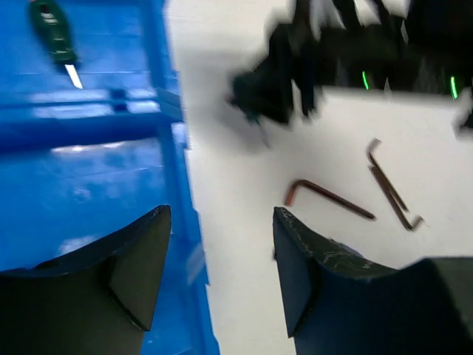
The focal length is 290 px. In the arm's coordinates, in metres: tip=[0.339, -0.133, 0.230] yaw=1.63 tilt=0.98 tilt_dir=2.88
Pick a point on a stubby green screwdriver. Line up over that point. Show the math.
Stubby green screwdriver: pixel (53, 33)
Where the gripper would land: (151, 198)
Error right in the picture: about -0.100 m
Error up in the picture: about 0.161 m
Picture right, in the arm's axes = (cos(yaw), sin(yaw)) = (cos(1.63), sin(1.63)) = (-0.059, 0.998)
Picture up, in the arm's axes = (-sin(yaw), cos(yaw)) = (-0.998, -0.059)
Move = error right * picture right + error up * picture up = -0.100 * (-0.059, 0.998) + 0.161 * (-0.998, -0.059) = (-0.155, -0.109) m
Goal = tip + move = (0.339, -0.133) + (-0.155, -0.109) = (0.184, -0.242) m
Length of the move = sqrt((-0.155)^2 + (-0.109)^2) = 0.189 m
Already lined up (within 0.02 m)? 0.189 >= 0.02, so no
